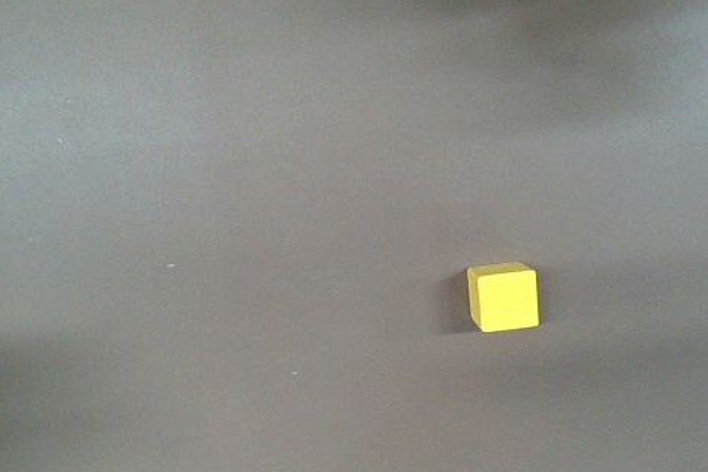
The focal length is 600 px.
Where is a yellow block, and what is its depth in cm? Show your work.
Position in the image: (502, 291)
Edges: (471, 300), (536, 293)
Size in pixels = √((536 - 471)² + (300 - 293)²) = 65 px
Physical size ≈ 5.4 cm
Distance = focal length × physical size / size in pixels = 600 × 5.4 / 65 = 49.8 cm
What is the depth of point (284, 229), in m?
0.54
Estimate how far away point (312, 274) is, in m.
0.55
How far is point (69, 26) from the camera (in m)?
0.50
